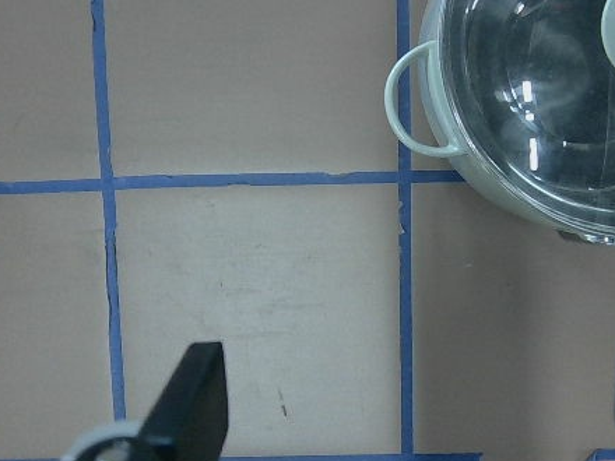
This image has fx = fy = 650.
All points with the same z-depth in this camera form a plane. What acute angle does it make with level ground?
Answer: 10 deg
